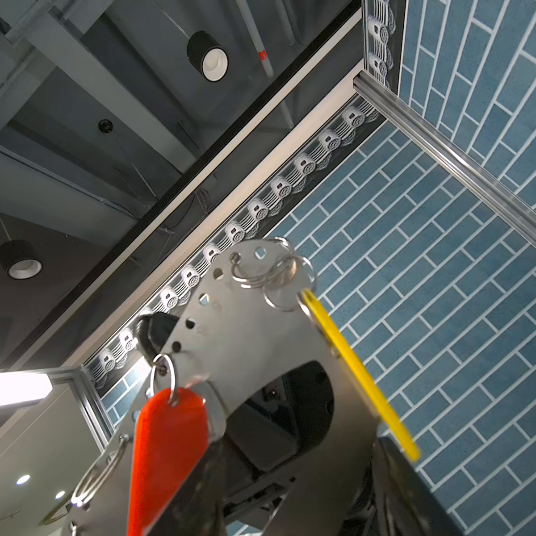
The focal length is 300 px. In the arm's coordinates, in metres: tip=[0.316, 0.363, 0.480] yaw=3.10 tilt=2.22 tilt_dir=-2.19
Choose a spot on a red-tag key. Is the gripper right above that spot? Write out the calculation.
Red-tag key: at (170, 445)
Spot straight below the gripper: (292, 453)
Error right in the picture ~ -0.028 m
Error up in the picture ~ -0.005 m, ignoring height (the point only appears above the landing spot because of the viewpoint)
Picture right, in the arm's axes = (cos(yaw), sin(yaw)) = (cos(3.10), sin(3.10)) = (-0.999, 0.042)
Picture up, in the arm's axes = (-sin(yaw), cos(yaw)) = (-0.042, -0.999)
Move = error right * picture right + error up * picture up = -0.028 * (-0.999, 0.042) + (-0.005) * (-0.042, -0.999) = (0.028, 0.004) m
Goal = tip + move = (0.316, 0.363) + (0.028, 0.004) = (0.344, 0.367) m
Distance to move = sqrt(0.028**2 + 0.004**2) = 0.028 m
Lined up (within 0.02 m)? 0.028 >= 0.02, so no
